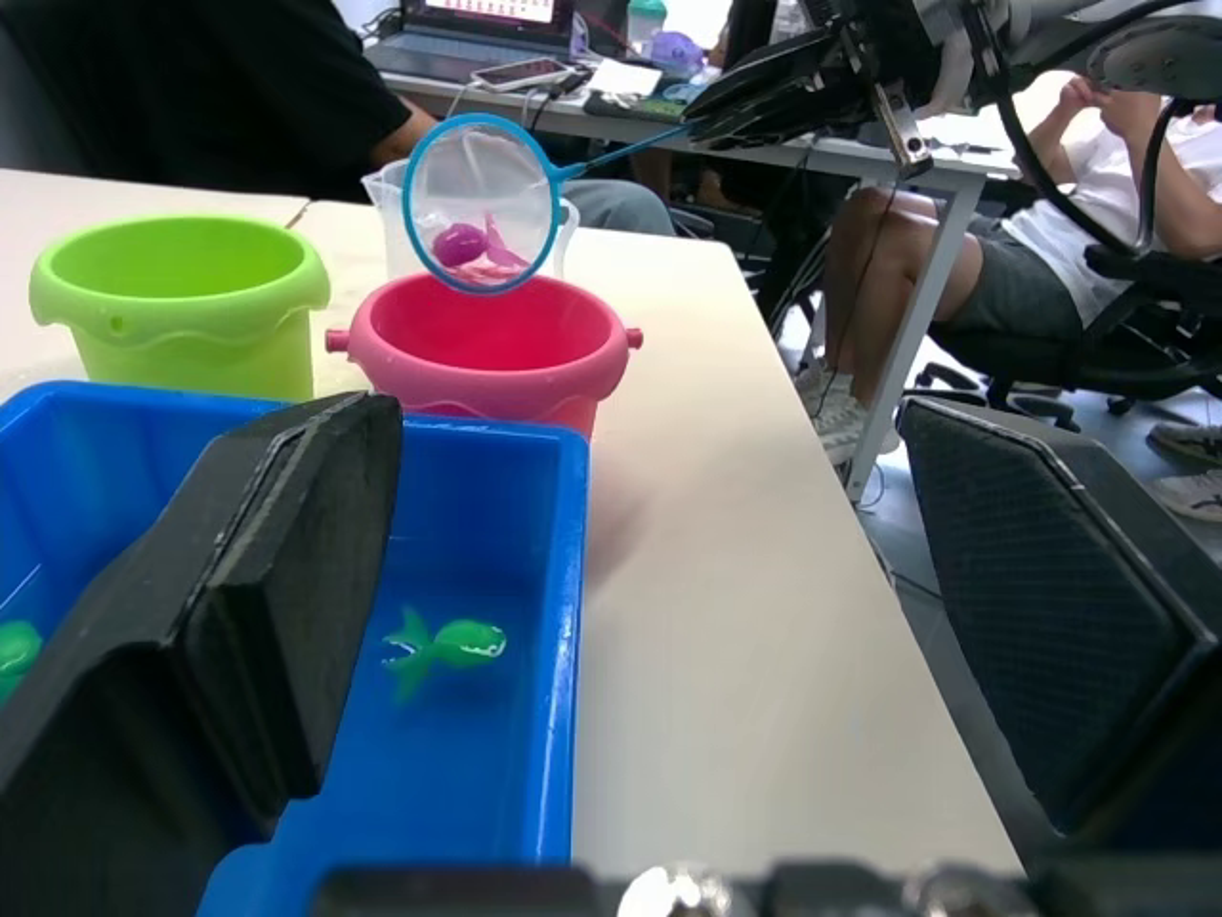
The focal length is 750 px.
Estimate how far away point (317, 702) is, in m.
0.069
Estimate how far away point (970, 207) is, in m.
1.175
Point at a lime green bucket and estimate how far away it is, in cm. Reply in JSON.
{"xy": [197, 304], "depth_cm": 29.7}
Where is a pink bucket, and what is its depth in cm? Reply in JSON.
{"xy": [537, 352], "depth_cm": 35.7}
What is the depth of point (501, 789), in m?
0.224
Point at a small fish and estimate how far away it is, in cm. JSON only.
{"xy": [464, 644], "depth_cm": 25.3}
